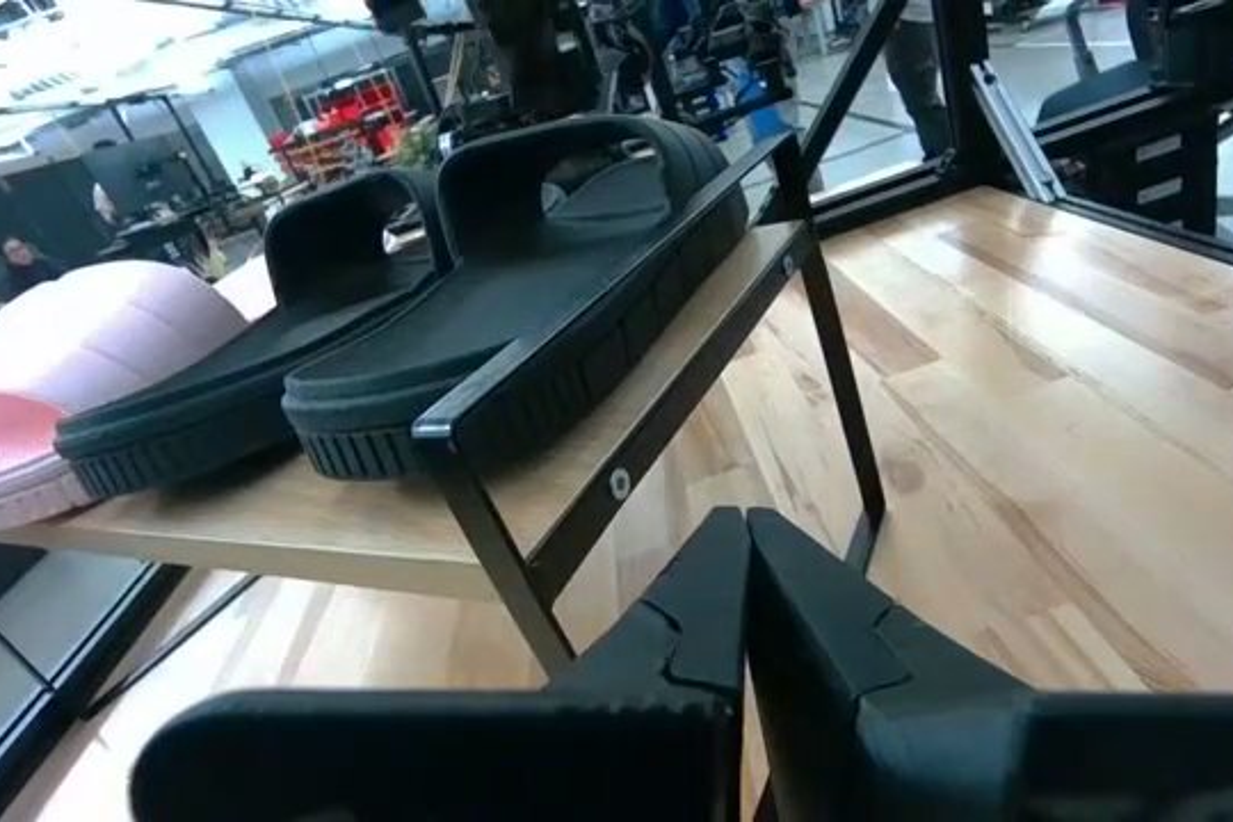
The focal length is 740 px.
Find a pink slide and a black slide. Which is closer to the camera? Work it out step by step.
Pink slide: pixel (106, 329), depth ≈ 26.5 cm
Black slide: pixel (167, 434), depth ≈ 20.8 cm
Depths: 20.8 < 26.5
Answer: black slide
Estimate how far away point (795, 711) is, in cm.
7.7
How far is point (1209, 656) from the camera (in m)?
0.239
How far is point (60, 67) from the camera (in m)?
3.696
